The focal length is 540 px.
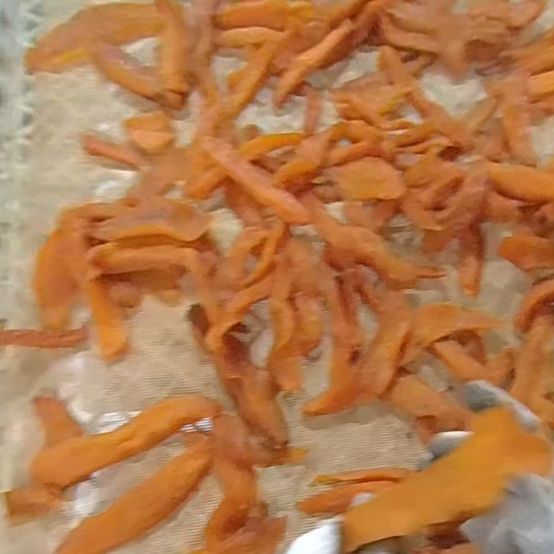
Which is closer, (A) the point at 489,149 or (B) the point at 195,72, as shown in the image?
(A) the point at 489,149

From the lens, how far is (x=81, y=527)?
423mm

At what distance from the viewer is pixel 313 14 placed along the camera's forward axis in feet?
2.092

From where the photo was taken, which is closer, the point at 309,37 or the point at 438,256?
the point at 438,256

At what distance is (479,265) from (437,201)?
70 millimetres

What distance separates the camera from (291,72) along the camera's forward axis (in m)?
0.614

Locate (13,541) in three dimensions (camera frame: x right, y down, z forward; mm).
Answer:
(-191, 199, 414)

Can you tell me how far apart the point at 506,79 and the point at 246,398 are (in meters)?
0.414

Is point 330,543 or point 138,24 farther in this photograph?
point 138,24

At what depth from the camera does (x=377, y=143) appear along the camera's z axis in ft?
1.718

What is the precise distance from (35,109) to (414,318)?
410mm

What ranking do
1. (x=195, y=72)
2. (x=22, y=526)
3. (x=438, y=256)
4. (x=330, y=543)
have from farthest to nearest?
(x=195, y=72)
(x=438, y=256)
(x=22, y=526)
(x=330, y=543)

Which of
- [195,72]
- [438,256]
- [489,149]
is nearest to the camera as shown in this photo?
[438,256]

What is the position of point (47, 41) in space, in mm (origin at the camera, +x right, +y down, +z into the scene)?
(-211, -216, 639)

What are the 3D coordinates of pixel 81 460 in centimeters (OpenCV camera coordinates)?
(-14.5, 14.3, 42.9)

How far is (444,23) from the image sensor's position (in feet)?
1.974

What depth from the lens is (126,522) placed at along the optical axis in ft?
1.406

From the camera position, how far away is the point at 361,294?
486 mm

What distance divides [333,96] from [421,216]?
0.189 metres

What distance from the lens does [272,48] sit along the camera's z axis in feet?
2.052

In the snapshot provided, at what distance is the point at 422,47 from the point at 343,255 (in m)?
0.269

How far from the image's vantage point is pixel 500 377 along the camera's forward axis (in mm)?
432

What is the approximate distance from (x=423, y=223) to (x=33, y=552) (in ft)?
1.336
